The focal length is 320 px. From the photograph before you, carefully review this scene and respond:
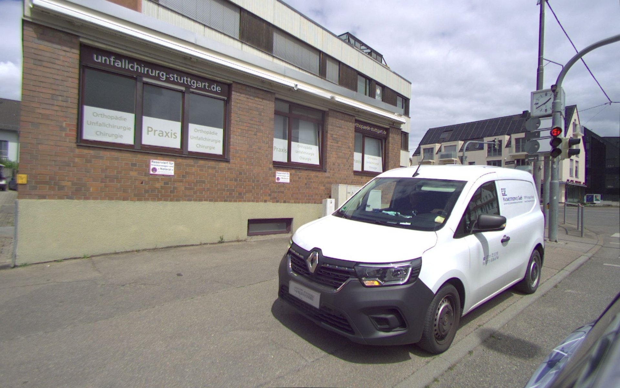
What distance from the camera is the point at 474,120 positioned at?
53.0 metres

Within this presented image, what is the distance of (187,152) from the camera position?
23.4 ft

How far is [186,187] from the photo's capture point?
276 inches

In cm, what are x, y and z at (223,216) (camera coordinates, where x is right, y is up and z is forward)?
(-194, -60, 757)

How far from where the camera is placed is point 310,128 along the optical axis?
9883 millimetres

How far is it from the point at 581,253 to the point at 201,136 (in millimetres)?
9032

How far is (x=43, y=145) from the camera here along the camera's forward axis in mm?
5421

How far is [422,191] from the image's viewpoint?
4.34 m

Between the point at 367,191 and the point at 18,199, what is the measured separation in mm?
5590

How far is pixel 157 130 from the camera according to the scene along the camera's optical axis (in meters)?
6.77

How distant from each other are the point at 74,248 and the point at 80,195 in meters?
0.90

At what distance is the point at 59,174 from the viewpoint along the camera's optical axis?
5.56 meters

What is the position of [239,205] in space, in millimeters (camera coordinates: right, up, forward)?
(-1632, -365, 7827)

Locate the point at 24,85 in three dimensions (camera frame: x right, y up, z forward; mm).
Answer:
(-4542, 1620, 5179)

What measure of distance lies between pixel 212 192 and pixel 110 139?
2242 millimetres

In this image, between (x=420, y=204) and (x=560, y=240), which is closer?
(x=420, y=204)

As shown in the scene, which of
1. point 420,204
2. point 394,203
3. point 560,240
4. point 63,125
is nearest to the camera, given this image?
point 420,204

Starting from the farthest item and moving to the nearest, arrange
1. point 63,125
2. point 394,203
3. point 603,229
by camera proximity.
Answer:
point 603,229 > point 63,125 > point 394,203

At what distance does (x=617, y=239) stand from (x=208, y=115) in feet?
40.8

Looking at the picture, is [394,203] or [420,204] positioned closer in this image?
[420,204]

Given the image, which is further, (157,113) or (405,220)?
(157,113)

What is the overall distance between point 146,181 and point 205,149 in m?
1.52

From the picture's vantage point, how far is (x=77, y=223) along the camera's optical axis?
226 inches
